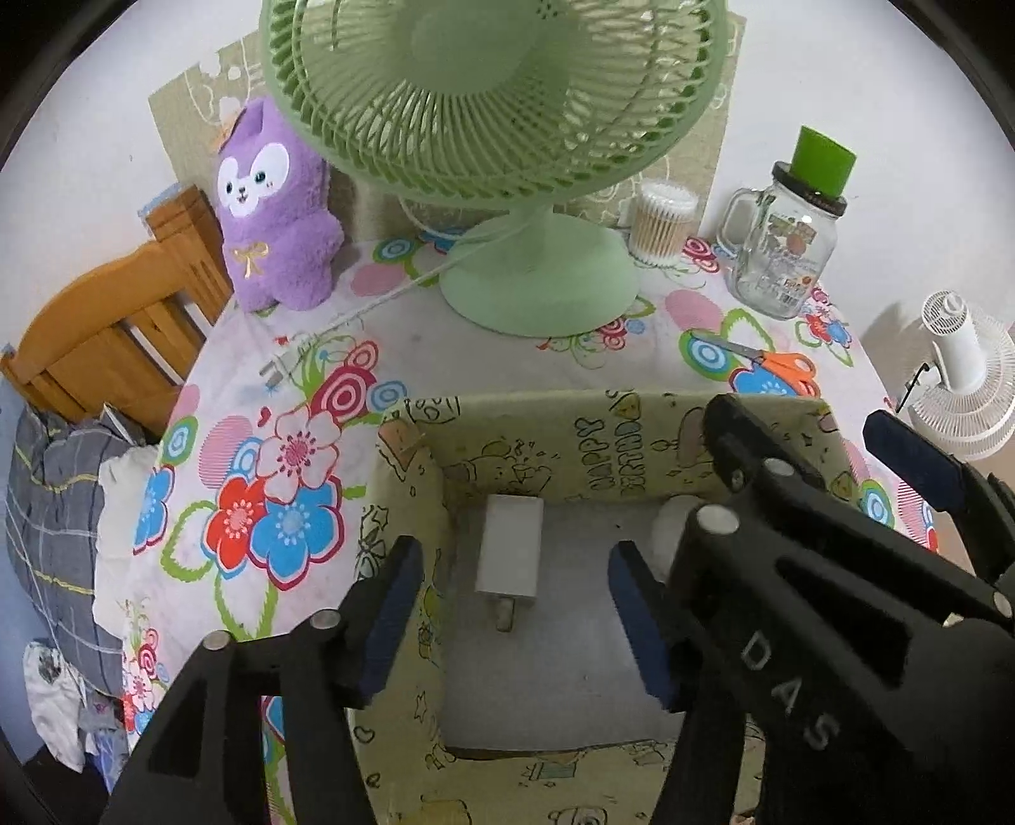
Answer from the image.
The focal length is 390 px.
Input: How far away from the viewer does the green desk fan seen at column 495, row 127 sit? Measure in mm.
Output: 122
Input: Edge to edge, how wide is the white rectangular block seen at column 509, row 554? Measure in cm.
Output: 2.5
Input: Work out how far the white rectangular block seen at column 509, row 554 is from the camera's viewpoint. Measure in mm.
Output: 161
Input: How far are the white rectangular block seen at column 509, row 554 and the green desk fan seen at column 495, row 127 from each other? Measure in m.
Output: 0.183
